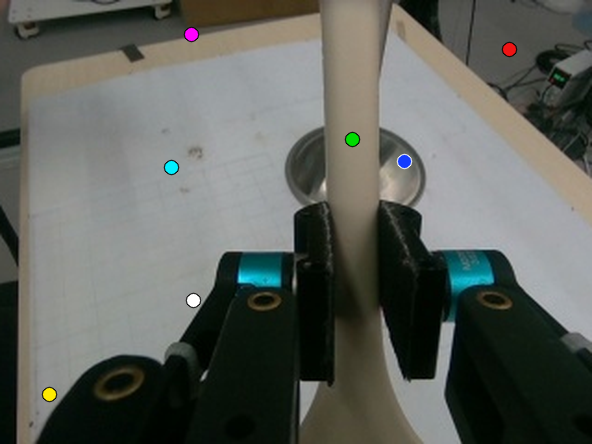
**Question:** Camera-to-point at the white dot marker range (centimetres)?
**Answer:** 33.8 centimeters

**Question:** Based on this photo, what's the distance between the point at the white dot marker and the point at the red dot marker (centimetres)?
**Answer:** 198.6 centimeters

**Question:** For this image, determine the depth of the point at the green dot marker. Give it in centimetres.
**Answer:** 9.1 centimeters

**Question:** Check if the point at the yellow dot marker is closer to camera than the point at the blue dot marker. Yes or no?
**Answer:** yes

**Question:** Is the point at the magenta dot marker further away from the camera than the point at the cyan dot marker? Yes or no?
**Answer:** yes

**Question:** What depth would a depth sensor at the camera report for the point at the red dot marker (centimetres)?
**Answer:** 178.3 centimeters

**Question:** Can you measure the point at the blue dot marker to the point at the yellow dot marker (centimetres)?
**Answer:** 37.4 centimeters

